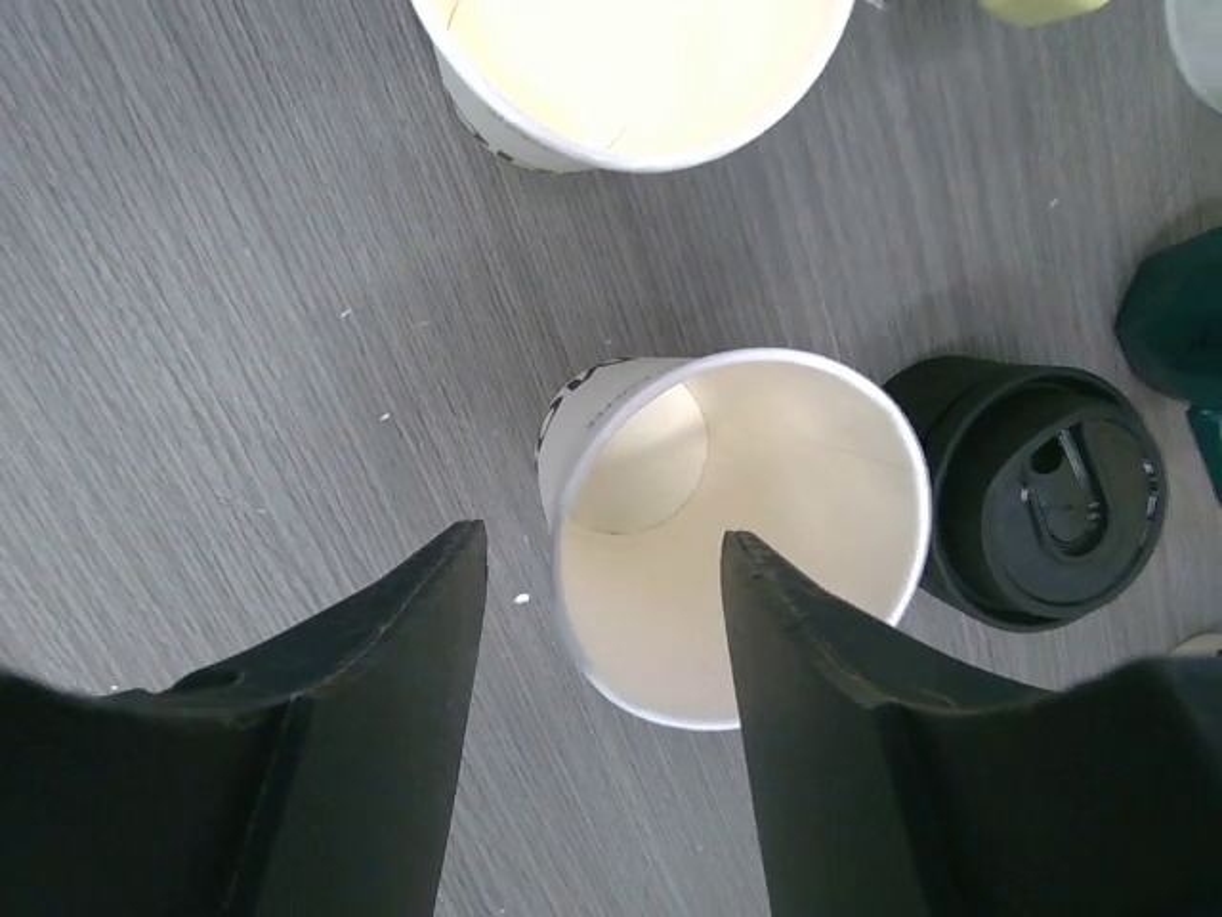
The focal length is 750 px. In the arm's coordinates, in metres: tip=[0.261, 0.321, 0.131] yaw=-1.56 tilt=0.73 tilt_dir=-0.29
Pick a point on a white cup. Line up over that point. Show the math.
White cup: at (558, 90)
Spot straight below the gripper: (522, 452)
Error right in the image ≈ 0.012 m
Error up in the image ≈ 0.116 m
Image right, in the arm's axes = (cos(yaw), sin(yaw)) = (cos(-1.56), sin(-1.56)) = (0.011, -1.000)
Image up, in the arm's axes = (-sin(yaw), cos(yaw)) = (1.000, 0.011)
Move = error right * image right + error up * image up = 0.012 * (0.011, -1.000) + 0.116 * (1.000, 0.011) = (0.116, -0.011) m
Target = tip + move = (0.261, 0.321) + (0.116, -0.011) = (0.377, 0.310) m
Distance to move = sqrt(0.116^2 + (-0.011)^2) = 0.117 m
Lined up before the move (within 0.02 m)? 0.117 >= 0.02, so no
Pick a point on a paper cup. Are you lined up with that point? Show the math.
Paper cup: at (774, 444)
Spot straight below the gripper: (522, 452)
Error right in the image ≈ 0.064 m
Error up in the image ≈ 0.010 m
Image right, in the arm's axes = (cos(yaw), sin(yaw)) = (cos(-1.56), sin(-1.56)) = (0.011, -1.000)
Image up, in the arm's axes = (-sin(yaw), cos(yaw)) = (1.000, 0.011)
Move = error right * image right + error up * image up = 0.064 * (0.011, -1.000) + 0.010 * (1.000, 0.011) = (0.011, -0.064) m
Target = tip + move = (0.261, 0.321) + (0.011, -0.064) = (0.272, 0.257) m
Distance to move = sqrt(0.011^2 + (-0.064)^2) = 0.065 m
Lined up (within 0.02 m)? 0.065 >= 0.02, so no
